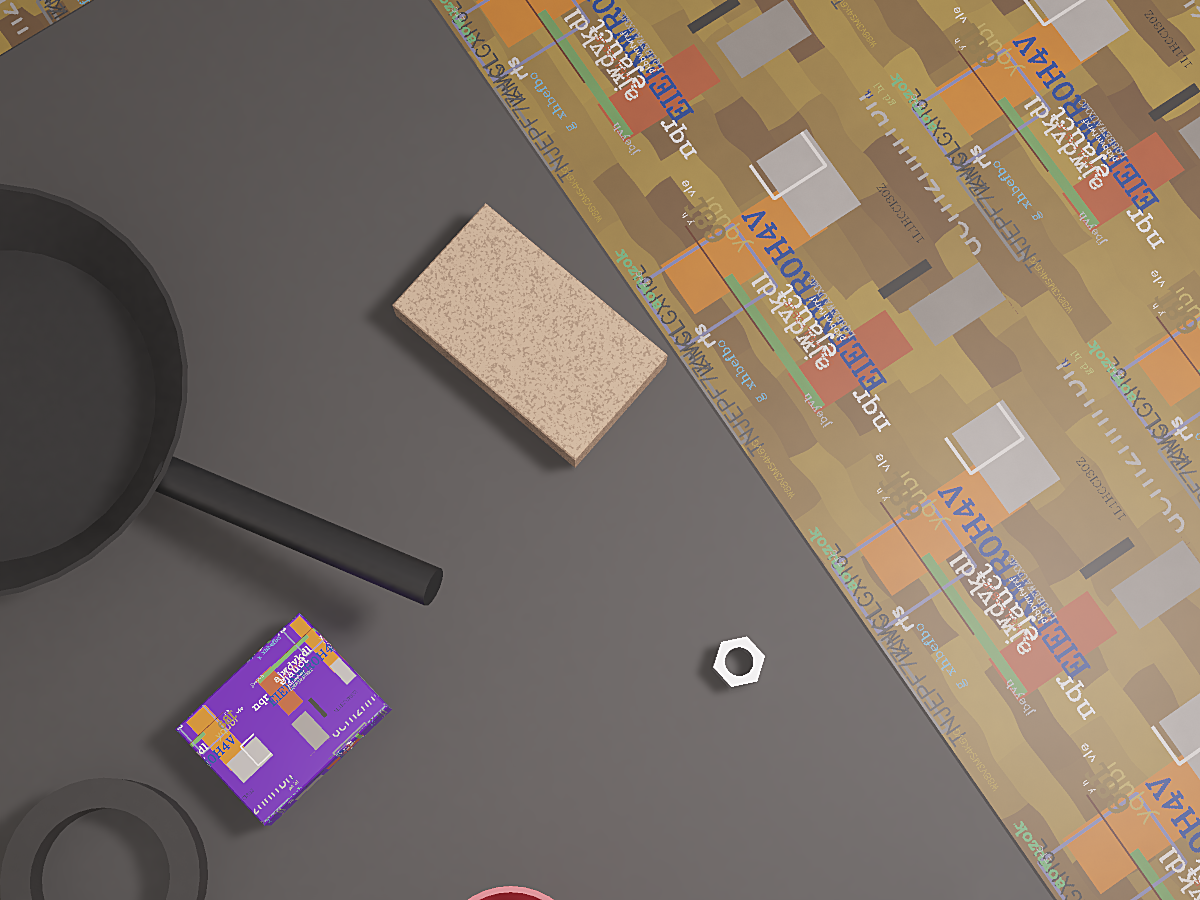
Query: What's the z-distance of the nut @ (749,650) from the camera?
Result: 1081 millimeters
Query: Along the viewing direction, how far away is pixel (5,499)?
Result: 1104 millimeters
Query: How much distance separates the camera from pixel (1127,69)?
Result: 1834 millimeters
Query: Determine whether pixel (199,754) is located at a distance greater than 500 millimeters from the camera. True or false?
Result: true
